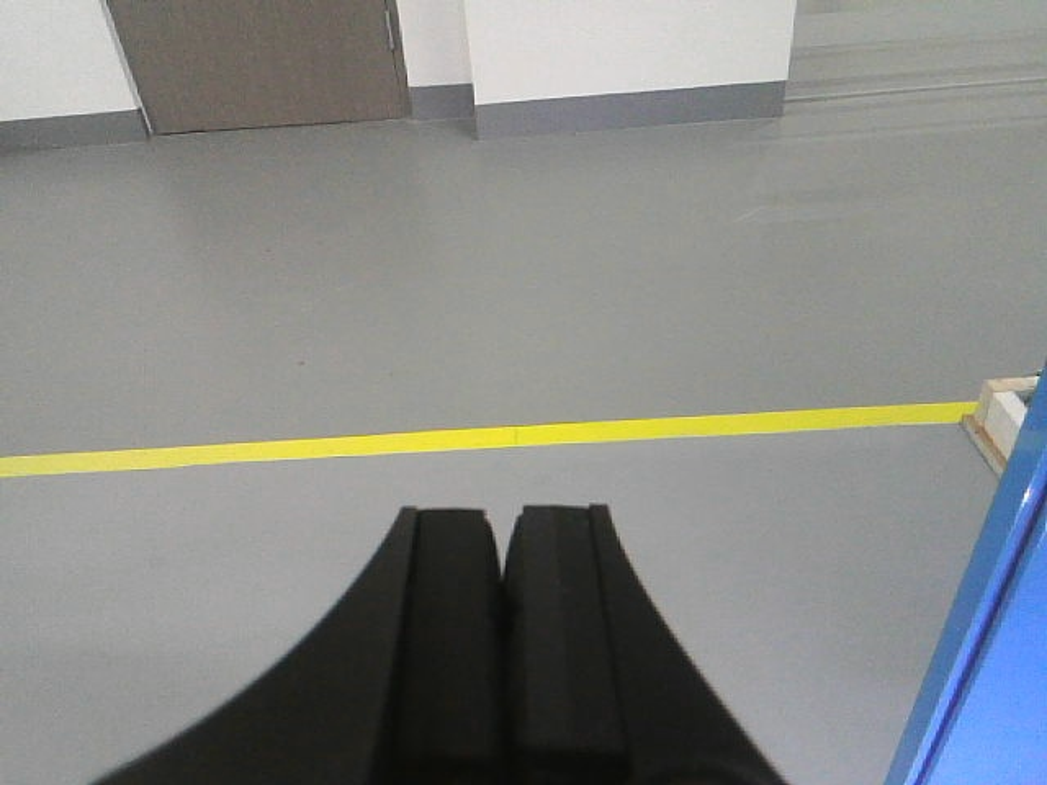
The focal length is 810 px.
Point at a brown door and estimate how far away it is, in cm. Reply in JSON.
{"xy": [262, 61], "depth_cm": 277.3}
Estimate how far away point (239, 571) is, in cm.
126.8
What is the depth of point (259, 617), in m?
1.19
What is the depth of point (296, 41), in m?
2.73
